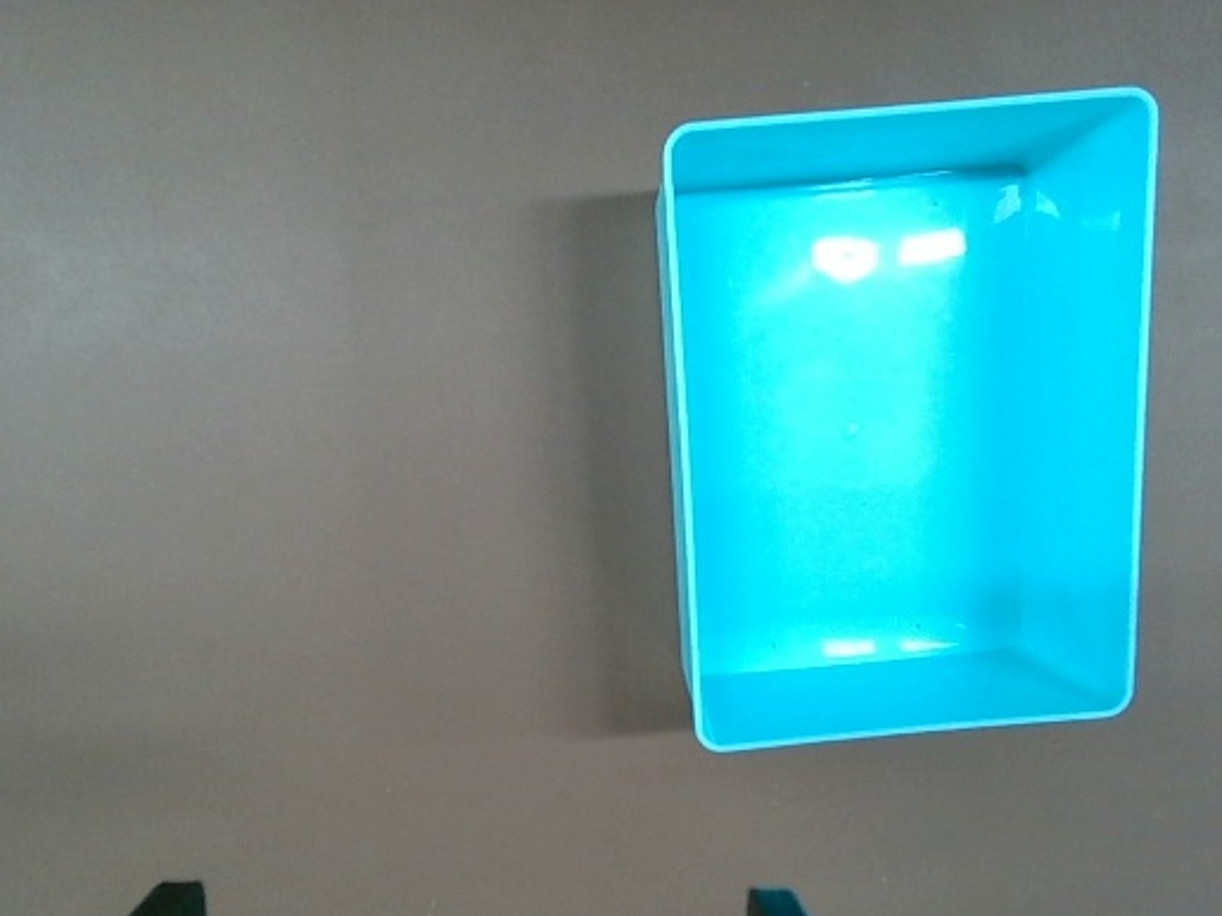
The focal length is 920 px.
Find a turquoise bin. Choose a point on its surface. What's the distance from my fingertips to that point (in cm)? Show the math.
Where the fingertips would meet: pixel (486, 907), depth: about 16.4 cm
Turquoise bin: pixel (907, 290), depth: about 55.0 cm
Forward = object depth - fingertip depth = 55.0 - 16.4 = 38.6 cm
Right of the fingertips: about 22.8 cm
Down from the fingertips: about -23.0 cm
Total distance = sqrt(forward^2 + right^2 + down^2) = sqrt(38.6^2 + 22.8^2 + (-23.0)^2) = 50.4 cm
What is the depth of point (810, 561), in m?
0.582
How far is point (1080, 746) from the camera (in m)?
0.609
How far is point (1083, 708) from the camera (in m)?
0.500
